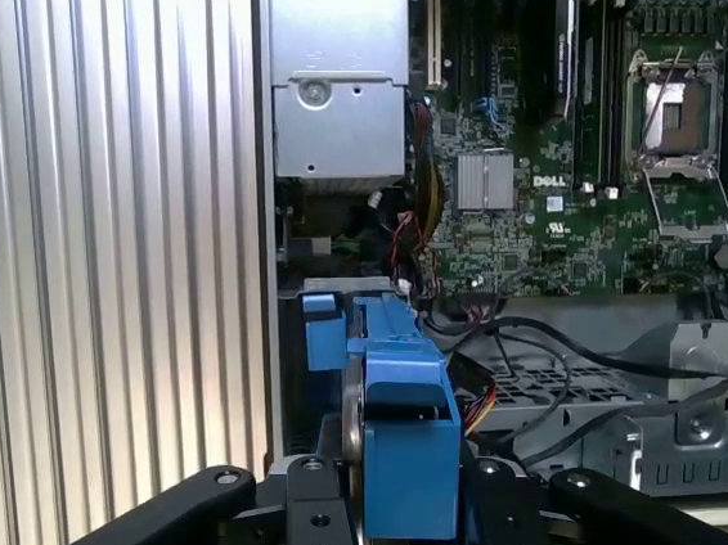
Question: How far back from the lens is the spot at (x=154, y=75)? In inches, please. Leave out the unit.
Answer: 15.3

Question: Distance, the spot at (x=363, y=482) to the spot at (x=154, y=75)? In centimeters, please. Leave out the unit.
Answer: 37.4

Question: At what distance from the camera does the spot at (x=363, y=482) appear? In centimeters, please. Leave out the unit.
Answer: 12.1

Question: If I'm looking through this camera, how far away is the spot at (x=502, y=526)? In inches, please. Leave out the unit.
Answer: 3.6

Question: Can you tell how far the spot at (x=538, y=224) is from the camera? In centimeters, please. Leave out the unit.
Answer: 40.8

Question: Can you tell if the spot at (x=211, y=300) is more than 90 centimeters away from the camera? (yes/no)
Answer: No

